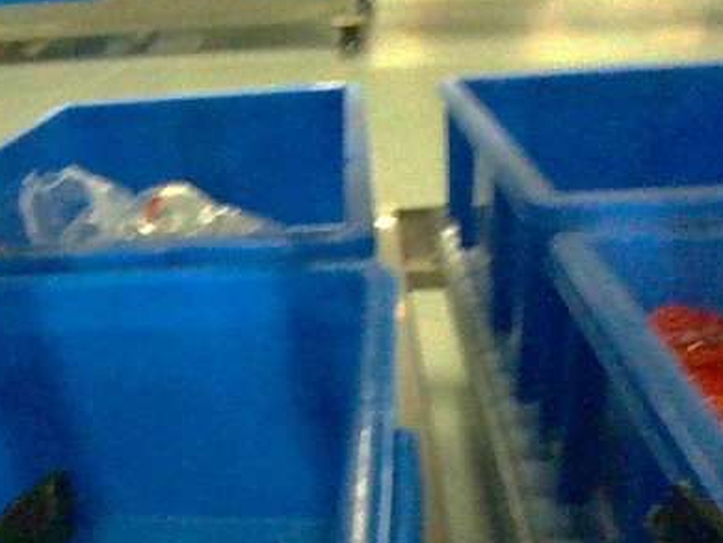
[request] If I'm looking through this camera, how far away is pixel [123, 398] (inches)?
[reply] Approximately 15.7 inches
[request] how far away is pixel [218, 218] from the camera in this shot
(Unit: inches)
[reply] Approximately 28.6 inches
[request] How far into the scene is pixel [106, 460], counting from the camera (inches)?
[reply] Approximately 16.5 inches
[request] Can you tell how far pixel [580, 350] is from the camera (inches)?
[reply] Approximately 15.2 inches
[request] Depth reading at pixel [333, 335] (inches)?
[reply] Approximately 14.7 inches
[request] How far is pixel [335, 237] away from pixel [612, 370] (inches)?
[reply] Approximately 6.8 inches
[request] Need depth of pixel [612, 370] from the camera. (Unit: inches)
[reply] Approximately 12.7 inches
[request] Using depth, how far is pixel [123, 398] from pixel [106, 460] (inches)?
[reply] Approximately 1.8 inches
